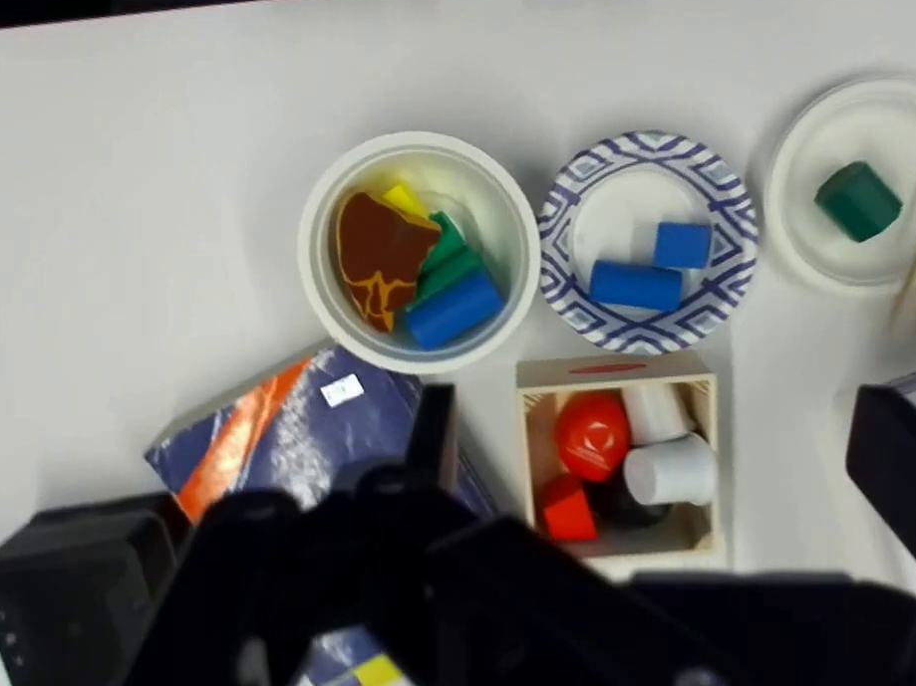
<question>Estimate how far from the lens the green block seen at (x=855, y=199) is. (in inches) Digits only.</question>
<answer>19.2</answer>
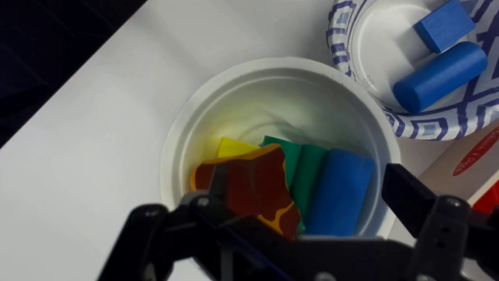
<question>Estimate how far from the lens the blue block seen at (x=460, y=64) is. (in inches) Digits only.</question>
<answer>8.8</answer>
